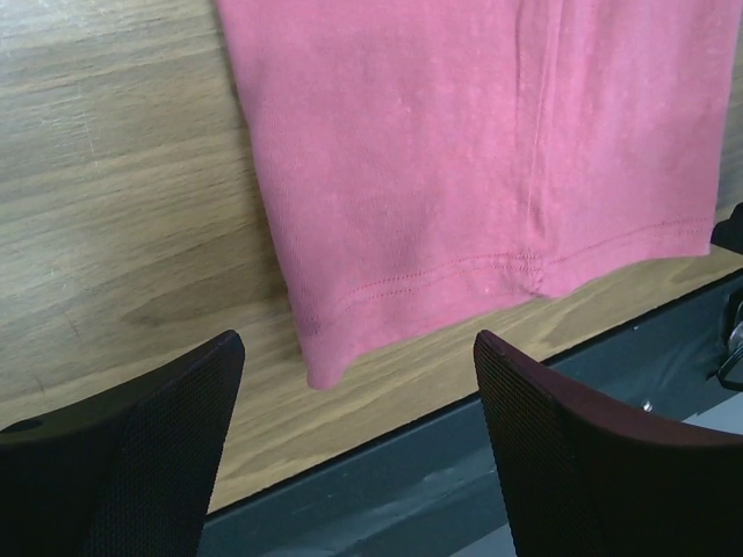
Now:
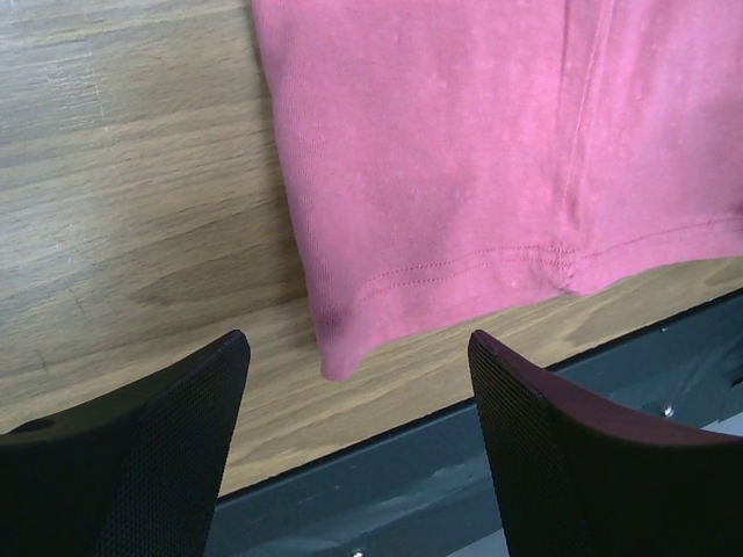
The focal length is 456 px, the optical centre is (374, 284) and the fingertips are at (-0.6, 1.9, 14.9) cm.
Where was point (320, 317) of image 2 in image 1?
[303, 330]
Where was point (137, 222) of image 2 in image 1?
[127, 248]
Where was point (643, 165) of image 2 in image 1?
[600, 174]
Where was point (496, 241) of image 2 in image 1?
[467, 251]
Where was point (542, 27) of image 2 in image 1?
[496, 54]
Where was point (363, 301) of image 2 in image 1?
[345, 312]
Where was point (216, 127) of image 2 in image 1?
[199, 157]
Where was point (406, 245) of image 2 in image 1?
[382, 258]
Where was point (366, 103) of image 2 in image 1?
[337, 130]
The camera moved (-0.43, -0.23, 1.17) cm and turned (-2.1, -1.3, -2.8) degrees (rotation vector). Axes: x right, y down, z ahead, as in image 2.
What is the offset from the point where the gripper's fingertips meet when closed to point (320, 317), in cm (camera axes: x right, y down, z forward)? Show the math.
In image 1: (303, 330)
Lens distortion: small
Corrected for the turn = (303, 330) rotated by (2.1, 1.3, 2.8) degrees = (312, 310)
Disparity in x = 312 - 320 = -8 px, too small to triangulate
Estimated depth ≈ 18.1 cm
Right of the camera = (x - centre x) * depth / focal length = (320 - 374) * 18.1 / 456 = -2.1 cm
Down from the camera = (y - centre y) * depth / focal length = (317 - 284) * 18.1 / 456 = 1.3 cm
From the fingertips = (right, down, depth) - fingertips = (-2.1, 1.3, 18.1) - (-0.6, 1.9, 14.9) = (-1.5, -0.6, 3.2) cm
Would the fingertips close on that exact spot? no
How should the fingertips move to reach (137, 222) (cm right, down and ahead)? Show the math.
In image 1: (127, 248)
Lens distortion: small
Corrected for the turn = (127, 248) rotated by (2.1, 1.3, 2.8) degrees = (142, 220)
Disparity in x = 142 - 137 = 5 px, too small to triangulate
Estimated depth ≈ 15.0 cm
Right of the camera = (x - centre x) * depth / focal length = (137 - 374) * 15.0 / 456 = -7.8 cm
Down from the camera = (y - centre y) * depth / focal length = (222 - 284) * 15.0 / 456 = -2.0 cm
From the fingertips = (right, down, depth) - fingertips = (-7.8, -2.0, 15.0) - (-0.6, 1.9, 14.9) = (-7.2, -3.9, 0.1) cm
Would the fingertips close on that exact spot? no
